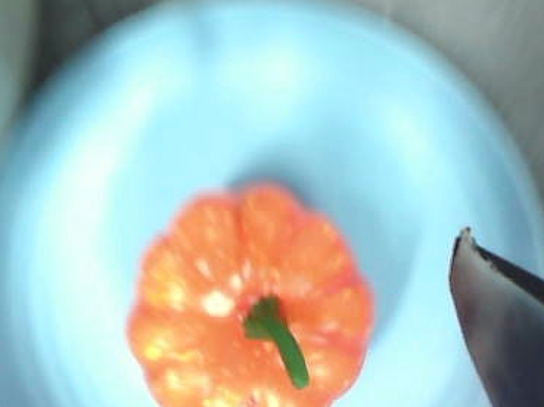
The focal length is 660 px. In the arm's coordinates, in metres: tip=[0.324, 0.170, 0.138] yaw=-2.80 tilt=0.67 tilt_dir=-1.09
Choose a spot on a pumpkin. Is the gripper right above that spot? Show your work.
Pumpkin: at (248, 314)
Going straight down, the gripper lands at: (242, 278)
Error right in the picture ≈ 0.002 m
Error up in the picture ≈ -0.010 m
Picture right, in the arm's axes = (cos(yaw), sin(yaw)) = (cos(-2.80), sin(-2.80)) = (-0.942, -0.335)
Picture up, in the arm's axes = (-sin(yaw), cos(yaw)) = (0.335, -0.942)
Move = error right · picture right + error up · picture up = 0.002 · (-0.942, -0.335) + (-0.010) · (0.335, -0.942) = (-0.005, 0.009) m
Goal = tip + move = (0.324, 0.170) + (-0.005, 0.009) = (0.319, 0.179) m
Distance to move = √((-0.005)² + 0.009²) = 0.010 m
Lined up (within 0.02 m)? 0.010 < 0.02, so yes
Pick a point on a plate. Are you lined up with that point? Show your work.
Plate: at (254, 99)
Going straight down, the gripper lands at: (242, 278)
Error right in the picture ≈ 0.001 m
Error up in the picture ≈ 0.073 m
Picture right, in the arm's axes = (cos(yaw), sin(yaw)) = (cos(-2.80), sin(-2.80)) = (-0.942, -0.335)
Picture up, in the arm's axes = (-sin(yaw), cos(yaw)) = (0.335, -0.942)
Move = error right · picture right + error up · picture up = 0.001 · (-0.942, -0.335) + 0.073 · (0.335, -0.942) = (0.024, -0.069) m
Goal = tip + move = (0.324, 0.170) + (0.024, -0.069) = (0.348, 0.101) m
Distance to move = √(0.024² + (-0.069)²) = 0.073 m
Lined up (within 0.02 m)? 0.073 ≥ 0.02, so no
